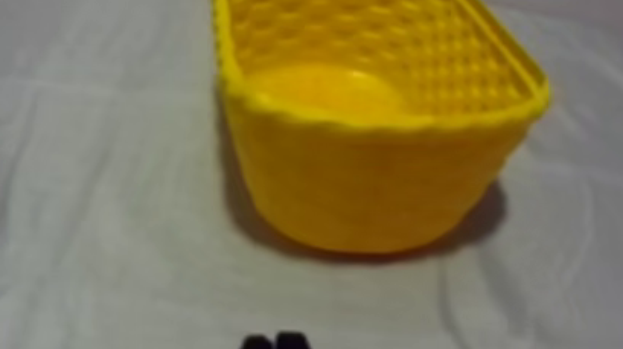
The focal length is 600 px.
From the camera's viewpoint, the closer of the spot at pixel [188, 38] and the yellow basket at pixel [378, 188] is the yellow basket at pixel [378, 188].
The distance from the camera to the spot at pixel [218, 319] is 0.291 meters.
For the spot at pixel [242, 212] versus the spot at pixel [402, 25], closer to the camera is the spot at pixel [242, 212].
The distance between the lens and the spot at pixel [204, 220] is 0.338 meters.
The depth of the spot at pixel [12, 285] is 0.286 meters.
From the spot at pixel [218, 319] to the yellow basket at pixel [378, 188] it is 0.104 meters.
